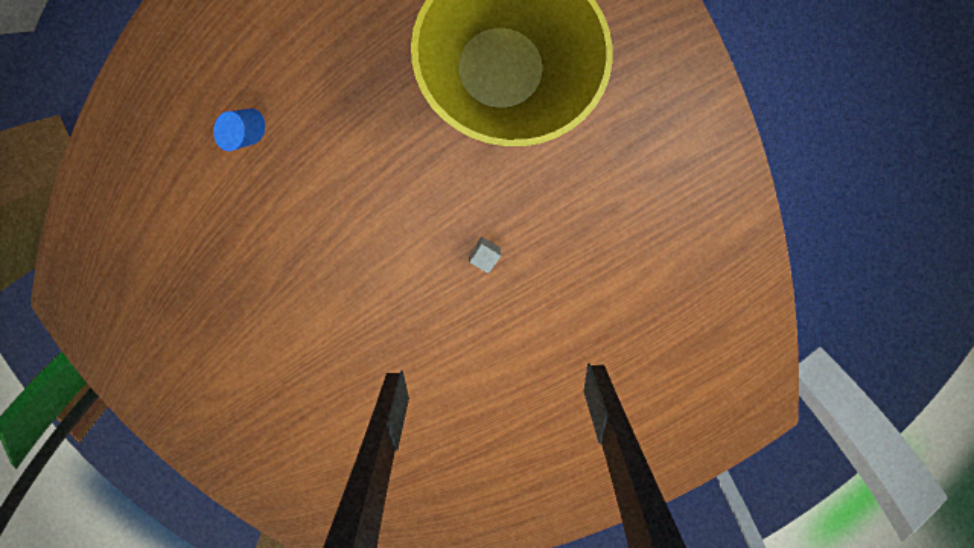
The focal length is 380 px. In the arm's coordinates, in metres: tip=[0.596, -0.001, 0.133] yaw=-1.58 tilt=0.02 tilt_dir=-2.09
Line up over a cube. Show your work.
Cube: at (484, 254)
Spot straight below the gripper: (487, 255)
Error right in the image ≈ -0.001 m
Error up in the image ≈ 0.001 m
Image right, in the arm's axes = (cos(yaw), sin(yaw)) = (cos(-1.58), sin(-1.58)) = (-0.009, -1.000)
Image up, in the arm's axes = (-sin(yaw), cos(yaw)) = (1.000, -0.009)
Move = error right × image right + error up × image up = -0.001 × (-0.009, -1.000) + 0.001 × (1.000, -0.009) = (0.001, 0.001) m
Goal = tip + move = (0.596, -0.001) + (0.001, 0.001) = (0.597, 0.000) m
Length of the move = √(0.001² + 0.001²) = 0.001 m
Lined up before moving (within 0.02 m)? 0.001 < 0.02, so yes
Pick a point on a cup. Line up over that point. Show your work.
Cup: at (512, 66)
Spot straight below the gripper: (487, 255)
Error right in the image ≈ 0.023 m
Error up in the image ≈ 0.132 m
Image right, in the arm's axes = (cos(yaw), sin(yaw)) = (cos(-1.58), sin(-1.58)) = (-0.009, -1.000)
Image up, in the arm's axes = (-sin(yaw), cos(yaw)) = (1.000, -0.009)
Move = error right × image right + error up × image up = 0.023 × (-0.009, -1.000) + 0.132 × (1.000, -0.009) = (0.132, -0.024) m
Goal = tip + move = (0.596, -0.001) + (0.132, -0.024) = (0.728, -0.025) m
Length of the move = √(0.132² + (-0.024)²) = 0.134 m
Lined up before moving (within 0.02 m)? 0.134 ≥ 0.02, so no
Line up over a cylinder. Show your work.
Cylinder: at (239, 128)
Spot straight below the gripper: (487, 255)
Error right in the image ≈ -0.166 m
Error up in the image ≈ 0.113 m
Image right, in the arm's axes = (cos(yaw), sin(yaw)) = (cos(-1.58), sin(-1.58)) = (-0.009, -1.000)
Image up, in the arm's axes = (-sin(yaw), cos(yaw)) = (1.000, -0.009)
Move = error right × image right + error up × image up = -0.166 × (-0.009, -1.000) + 0.113 × (1.000, -0.009) = (0.114, 0.165) m
Goal = tip + move = (0.596, -0.001) + (0.114, 0.165) = (0.710, 0.164) m
Length of the move = √(0.114² + 0.165²) = 0.201 m
Lined up before moving (within 0.02 m)? 0.201 ≥ 0.02, so no
